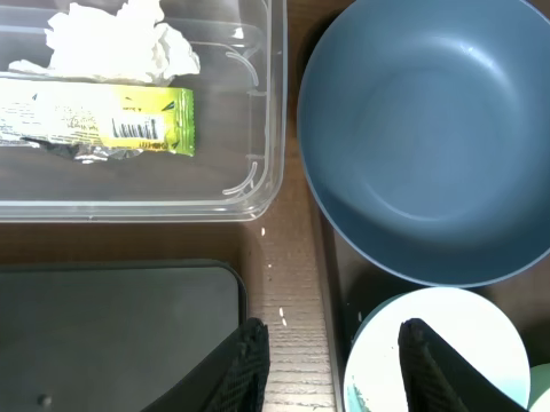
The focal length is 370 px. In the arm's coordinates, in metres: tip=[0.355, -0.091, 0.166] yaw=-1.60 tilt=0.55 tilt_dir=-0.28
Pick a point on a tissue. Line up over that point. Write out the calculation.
Tissue: pixel (124, 49)
Spot straight below the gripper: (293, 272)
Offset right in the picture ≈ -0.106 m
Offset up in the picture ≈ 0.137 m
Picture right, in the arm's axes = (cos(yaw), sin(yaw)) = (cos(-1.60), sin(-1.60)) = (-0.029, -1.000)
Picture up, in the arm's axes = (-sin(yaw), cos(yaw)) = (1.000, -0.029)
Move = offset right × picture right + offset up × picture up = -0.106 × (-0.029, -1.000) + 0.137 × (1.000, -0.029) = (0.140, 0.102) m
Goal = tip + move = (0.355, -0.091) + (0.140, 0.102) = (0.495, 0.011) m
Distance to move = √(0.140² + 0.102²) = 0.173 m
Lined up before moving (within 0.02 m)? 0.173 ≥ 0.02, so no
